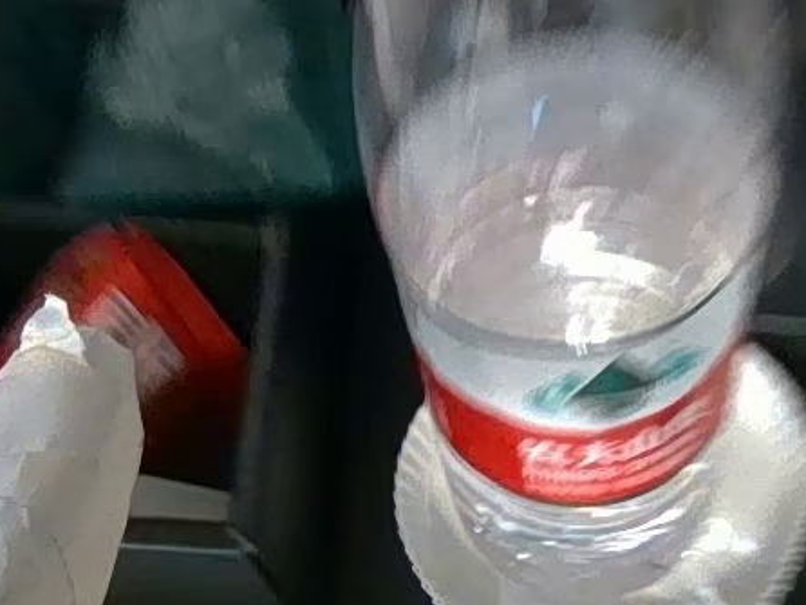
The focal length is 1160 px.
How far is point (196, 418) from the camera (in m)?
0.297
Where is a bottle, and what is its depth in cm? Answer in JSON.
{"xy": [571, 20], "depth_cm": 15.2}
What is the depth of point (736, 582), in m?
0.276
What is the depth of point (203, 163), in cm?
29.6
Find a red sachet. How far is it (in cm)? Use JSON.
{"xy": [112, 273], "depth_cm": 27.6}
